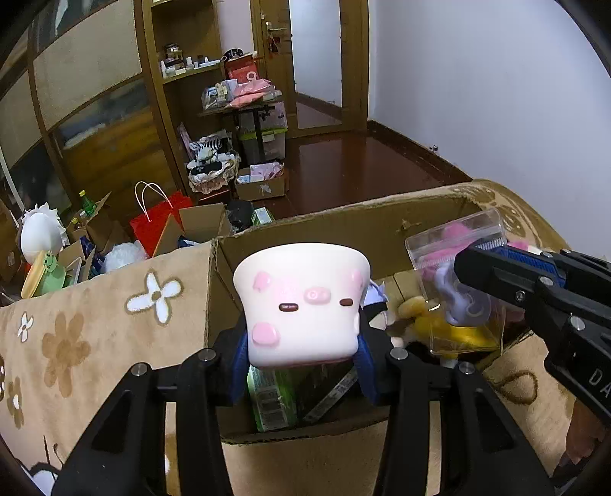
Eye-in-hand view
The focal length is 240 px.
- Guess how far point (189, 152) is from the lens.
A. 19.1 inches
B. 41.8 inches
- B
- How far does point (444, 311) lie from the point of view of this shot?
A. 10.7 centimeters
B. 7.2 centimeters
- A
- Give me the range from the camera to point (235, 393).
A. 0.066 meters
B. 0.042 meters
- A
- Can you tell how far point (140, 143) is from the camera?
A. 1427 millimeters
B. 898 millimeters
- B
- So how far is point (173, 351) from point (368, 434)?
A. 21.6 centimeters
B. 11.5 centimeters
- A
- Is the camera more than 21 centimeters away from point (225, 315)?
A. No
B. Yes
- A
